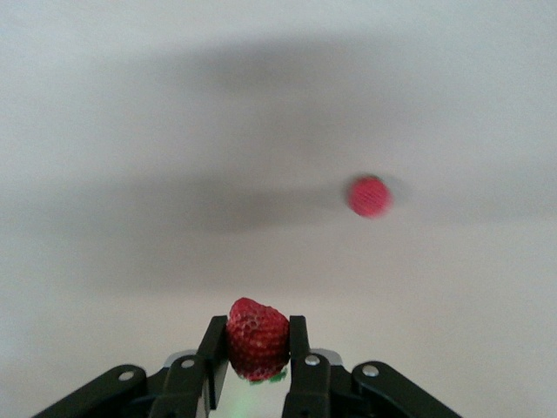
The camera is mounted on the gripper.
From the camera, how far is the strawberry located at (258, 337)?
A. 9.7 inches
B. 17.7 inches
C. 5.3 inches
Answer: C.
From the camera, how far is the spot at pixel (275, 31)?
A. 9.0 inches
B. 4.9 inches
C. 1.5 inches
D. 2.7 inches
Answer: A.
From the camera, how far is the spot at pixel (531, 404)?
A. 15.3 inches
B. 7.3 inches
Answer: A.
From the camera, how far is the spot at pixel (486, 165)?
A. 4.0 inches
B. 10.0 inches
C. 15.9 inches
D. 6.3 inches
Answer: B.
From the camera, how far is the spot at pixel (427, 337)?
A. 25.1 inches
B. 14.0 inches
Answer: B.
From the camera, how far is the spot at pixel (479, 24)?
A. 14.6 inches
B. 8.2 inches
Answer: B.
